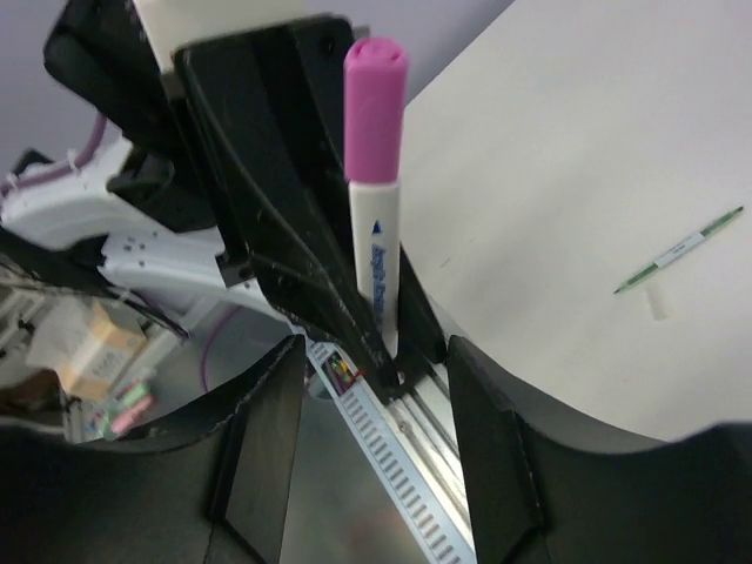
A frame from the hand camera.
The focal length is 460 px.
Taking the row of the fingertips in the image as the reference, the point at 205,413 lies below it.
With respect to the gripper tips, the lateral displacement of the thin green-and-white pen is 32.9 centimeters right.
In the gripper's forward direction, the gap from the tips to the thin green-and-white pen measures 24.4 centimeters.
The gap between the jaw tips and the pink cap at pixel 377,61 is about 8.8 centimeters.
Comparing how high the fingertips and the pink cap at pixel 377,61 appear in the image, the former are lower.
